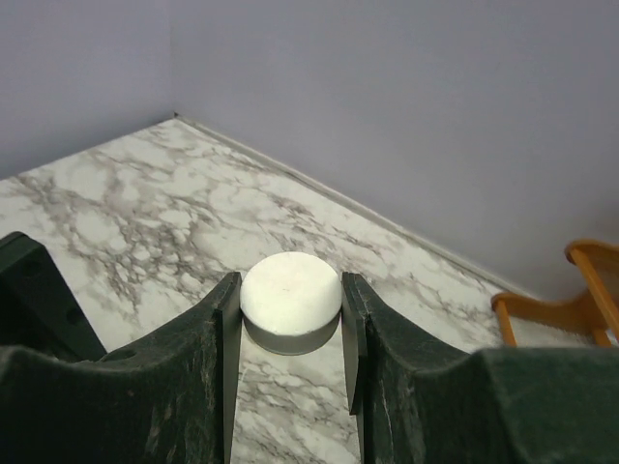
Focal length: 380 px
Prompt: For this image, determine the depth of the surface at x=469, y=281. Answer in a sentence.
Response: The z-distance from the camera to the surface at x=469, y=281 is 26.6 in.

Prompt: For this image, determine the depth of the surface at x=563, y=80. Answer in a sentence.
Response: The z-distance from the camera to the surface at x=563, y=80 is 20.1 in.

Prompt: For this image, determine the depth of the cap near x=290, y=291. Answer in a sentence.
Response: The z-distance from the camera to the cap near x=290, y=291 is 5.5 in.

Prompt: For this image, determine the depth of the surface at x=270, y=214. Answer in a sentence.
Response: The z-distance from the camera to the surface at x=270, y=214 is 27.6 in.

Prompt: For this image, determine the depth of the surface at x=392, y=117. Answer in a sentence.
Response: The z-distance from the camera to the surface at x=392, y=117 is 26.1 in.

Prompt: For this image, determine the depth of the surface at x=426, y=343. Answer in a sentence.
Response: The z-distance from the camera to the surface at x=426, y=343 is 3.1 in.

